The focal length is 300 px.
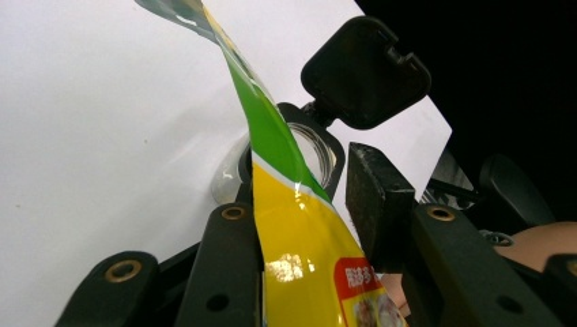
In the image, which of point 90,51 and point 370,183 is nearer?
point 370,183

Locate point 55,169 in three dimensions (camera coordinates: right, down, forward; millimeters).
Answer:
(-164, 5, 207)

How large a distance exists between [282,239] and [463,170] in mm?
1509

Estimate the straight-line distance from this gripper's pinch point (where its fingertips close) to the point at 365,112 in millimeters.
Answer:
129

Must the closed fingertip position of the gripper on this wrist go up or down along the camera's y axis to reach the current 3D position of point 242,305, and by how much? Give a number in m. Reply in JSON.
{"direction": "down", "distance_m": 0.018}

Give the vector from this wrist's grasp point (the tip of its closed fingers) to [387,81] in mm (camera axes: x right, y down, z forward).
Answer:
(57, -62, 86)

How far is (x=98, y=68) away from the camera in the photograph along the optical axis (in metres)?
0.240

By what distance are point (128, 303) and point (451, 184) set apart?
4.877 feet

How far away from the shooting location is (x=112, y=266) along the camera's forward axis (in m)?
0.059

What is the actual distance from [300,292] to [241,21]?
1.082ft

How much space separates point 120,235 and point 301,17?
0.327 meters

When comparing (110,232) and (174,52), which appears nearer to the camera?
(110,232)

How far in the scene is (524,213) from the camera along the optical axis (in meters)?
0.380

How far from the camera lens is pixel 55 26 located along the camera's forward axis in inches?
9.17

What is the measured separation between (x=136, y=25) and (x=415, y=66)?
243mm

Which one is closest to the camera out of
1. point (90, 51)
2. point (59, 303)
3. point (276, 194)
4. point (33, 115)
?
point (276, 194)

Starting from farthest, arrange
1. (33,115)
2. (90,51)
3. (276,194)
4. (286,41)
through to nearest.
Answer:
(286,41) > (90,51) > (33,115) > (276,194)

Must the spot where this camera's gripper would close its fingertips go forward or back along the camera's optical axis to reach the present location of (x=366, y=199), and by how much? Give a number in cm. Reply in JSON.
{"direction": "back", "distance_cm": 2.6}

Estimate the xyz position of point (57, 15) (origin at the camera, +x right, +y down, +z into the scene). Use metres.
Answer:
(-0.185, -0.119, 0.236)

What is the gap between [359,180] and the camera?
9.2 centimetres

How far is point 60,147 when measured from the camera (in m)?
0.212

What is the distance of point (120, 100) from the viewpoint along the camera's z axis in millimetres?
242

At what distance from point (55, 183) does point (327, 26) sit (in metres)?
0.357

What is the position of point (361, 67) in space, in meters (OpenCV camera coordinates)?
(0.050, -0.064, 0.198)

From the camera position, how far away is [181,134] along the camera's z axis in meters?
0.260

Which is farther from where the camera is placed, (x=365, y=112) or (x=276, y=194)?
(x=365, y=112)

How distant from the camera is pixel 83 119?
224mm
